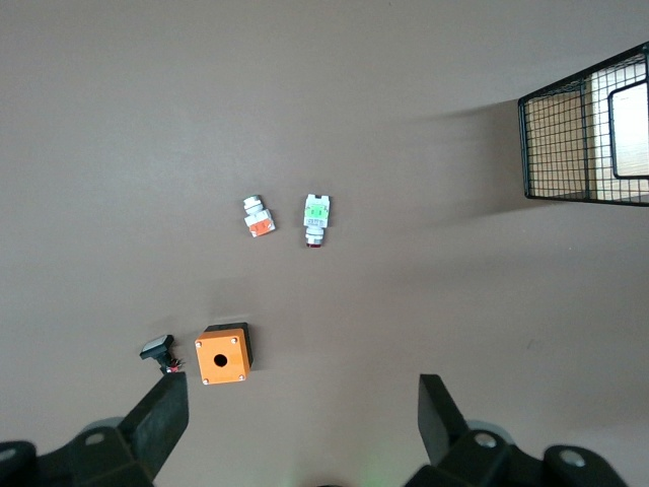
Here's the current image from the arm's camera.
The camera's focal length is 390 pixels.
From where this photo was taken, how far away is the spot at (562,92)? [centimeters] 53.0 cm
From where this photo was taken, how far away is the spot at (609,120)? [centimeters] 43.2 cm
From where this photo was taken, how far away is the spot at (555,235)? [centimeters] 65.1 cm
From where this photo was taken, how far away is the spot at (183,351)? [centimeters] 69.3 cm
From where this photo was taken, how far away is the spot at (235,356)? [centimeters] 62.9 cm
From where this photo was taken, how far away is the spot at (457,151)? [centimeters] 63.0 cm
